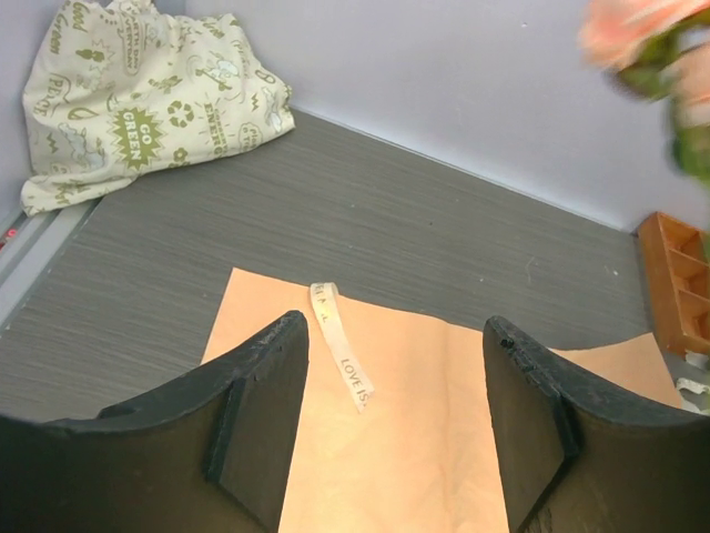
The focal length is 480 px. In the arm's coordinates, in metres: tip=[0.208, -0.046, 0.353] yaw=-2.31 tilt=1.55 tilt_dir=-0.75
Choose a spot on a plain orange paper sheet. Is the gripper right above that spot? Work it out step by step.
Plain orange paper sheet: at (393, 465)
Going straight down, the gripper lands at: (254, 530)
Gap right in the picture ≈ 0.120 m
Gap up in the picture ≈ 0.064 m
Picture right, in the arm's axes = (cos(yaw), sin(yaw)) = (cos(-2.31), sin(-2.31)) = (-0.674, -0.739)
Picture up, in the arm's axes = (-sin(yaw), cos(yaw)) = (0.739, -0.674)
Move = gap right × picture right + gap up × picture up = 0.120 × (-0.674, -0.739) + 0.064 × (0.739, -0.674) = (-0.034, -0.132) m
Goal = tip + move = (0.208, -0.046) + (-0.034, -0.132) = (0.174, -0.178) m
Length of the move = √((-0.034)² + (-0.132)²) = 0.136 m
Lined up (within 0.02 m)? 0.136 ≥ 0.02, so no
